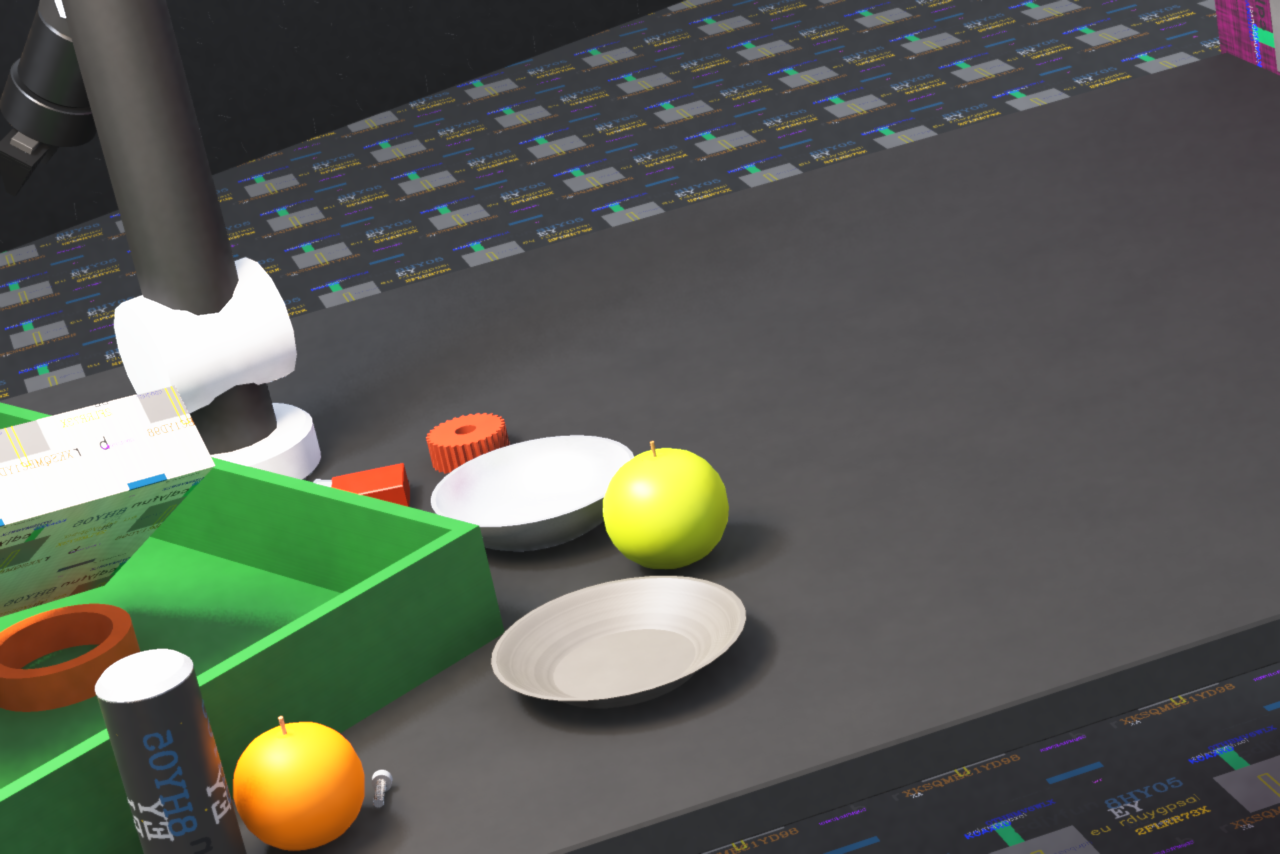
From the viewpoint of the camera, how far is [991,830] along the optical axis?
2.826 m

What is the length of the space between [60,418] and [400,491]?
333 millimetres

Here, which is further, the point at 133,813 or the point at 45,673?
the point at 45,673

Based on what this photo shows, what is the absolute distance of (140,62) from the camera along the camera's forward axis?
6.586ft

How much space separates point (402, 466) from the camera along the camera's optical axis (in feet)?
6.771

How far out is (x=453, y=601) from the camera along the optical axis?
5.918ft

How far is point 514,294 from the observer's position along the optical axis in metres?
2.414

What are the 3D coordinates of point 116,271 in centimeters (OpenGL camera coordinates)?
(-88.7, 26.3, -500.2)

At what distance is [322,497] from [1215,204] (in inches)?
31.09

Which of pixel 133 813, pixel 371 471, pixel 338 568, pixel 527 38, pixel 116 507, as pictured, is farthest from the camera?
pixel 527 38

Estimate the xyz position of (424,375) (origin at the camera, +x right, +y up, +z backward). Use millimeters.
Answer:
(-167, 40, -2282)

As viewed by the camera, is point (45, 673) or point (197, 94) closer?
point (45, 673)

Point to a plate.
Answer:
[619, 641]

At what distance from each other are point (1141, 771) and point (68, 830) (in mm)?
1485

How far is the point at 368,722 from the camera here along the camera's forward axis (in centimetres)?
176.1

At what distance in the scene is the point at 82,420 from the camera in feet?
5.796

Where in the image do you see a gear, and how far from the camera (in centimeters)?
(465, 440), 208.5 centimeters

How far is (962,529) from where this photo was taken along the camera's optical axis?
184.7 cm

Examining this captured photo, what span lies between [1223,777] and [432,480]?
1.071 metres
